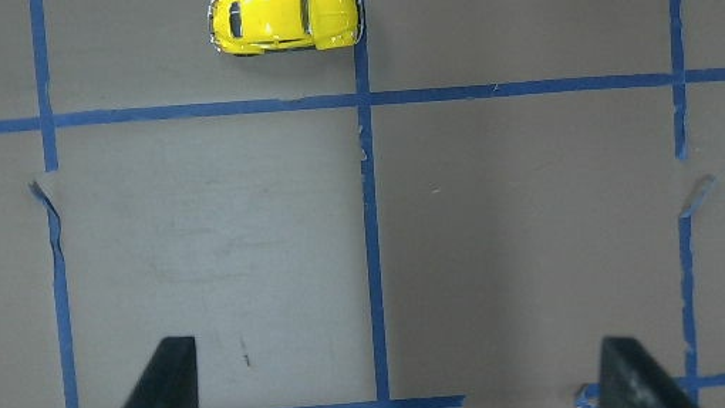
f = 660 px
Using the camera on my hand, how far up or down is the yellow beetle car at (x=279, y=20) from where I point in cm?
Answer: up 9.0 cm
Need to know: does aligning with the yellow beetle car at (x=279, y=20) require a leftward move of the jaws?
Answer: yes
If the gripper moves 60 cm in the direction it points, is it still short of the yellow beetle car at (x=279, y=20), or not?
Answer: no
